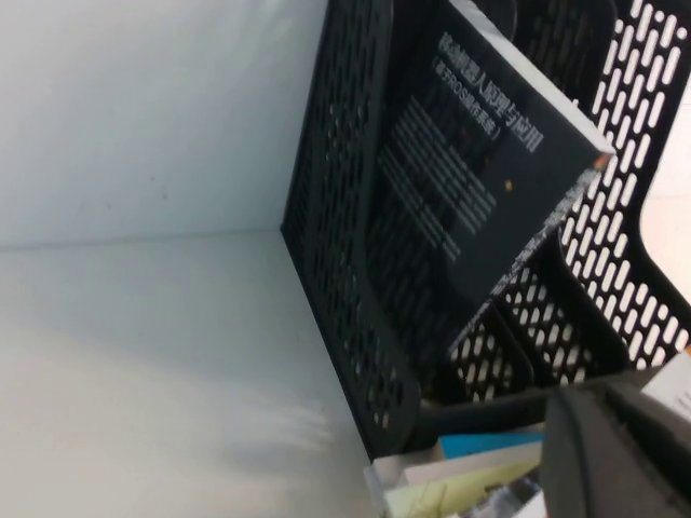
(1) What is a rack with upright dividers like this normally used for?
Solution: Holding books or files upright
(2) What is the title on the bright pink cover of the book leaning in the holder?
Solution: The cover of the book leaning in the holder is dark, not bright pink.
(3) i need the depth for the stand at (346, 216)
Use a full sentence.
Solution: Looking through the camera, the stand at (346, 216) is about 0.493 metres away.
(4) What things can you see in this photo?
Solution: Books, a perforated holder, a pale wall and surface
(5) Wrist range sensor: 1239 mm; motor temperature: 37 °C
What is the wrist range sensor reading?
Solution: The wrist range sensor reads 1239 mm.
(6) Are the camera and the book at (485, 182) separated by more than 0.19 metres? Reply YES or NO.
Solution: YES
